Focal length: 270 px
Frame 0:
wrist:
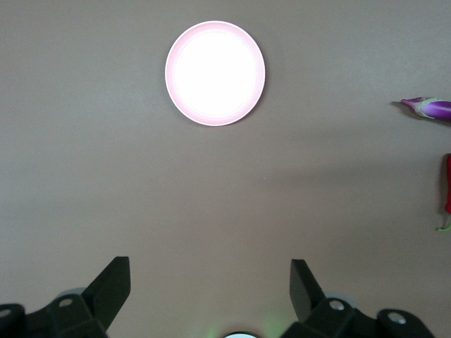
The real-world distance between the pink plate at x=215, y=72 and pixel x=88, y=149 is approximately 0.33 m.
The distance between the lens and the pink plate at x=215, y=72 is 0.55 m.
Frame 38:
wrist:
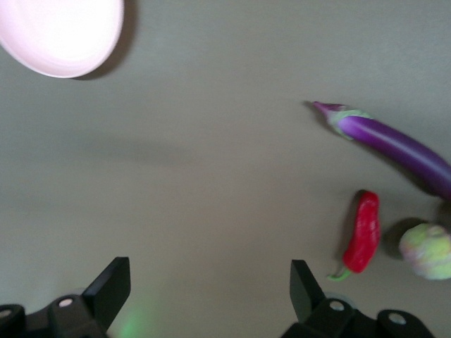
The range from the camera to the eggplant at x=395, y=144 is 0.35 m.
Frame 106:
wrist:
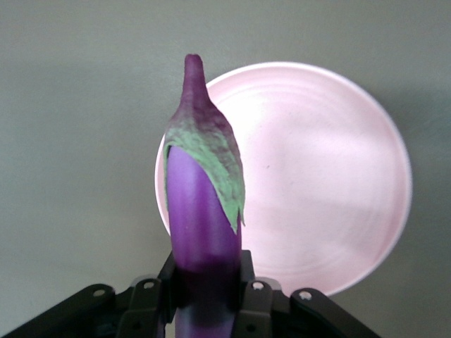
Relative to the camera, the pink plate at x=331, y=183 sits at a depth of 0.22 m.
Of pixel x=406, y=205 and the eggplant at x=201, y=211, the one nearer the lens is the eggplant at x=201, y=211.
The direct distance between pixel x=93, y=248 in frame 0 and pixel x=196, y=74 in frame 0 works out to 0.48 m.
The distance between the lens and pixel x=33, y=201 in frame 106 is 0.30 m.
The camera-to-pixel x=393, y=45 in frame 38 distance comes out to 0.34 m.
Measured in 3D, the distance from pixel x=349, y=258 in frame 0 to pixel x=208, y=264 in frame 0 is 0.33 m.
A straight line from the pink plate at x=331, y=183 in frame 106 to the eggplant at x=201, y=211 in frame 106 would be 0.14 m long.
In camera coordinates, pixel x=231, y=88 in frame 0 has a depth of 0.56 m.
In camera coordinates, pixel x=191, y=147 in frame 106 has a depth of 0.11 m.
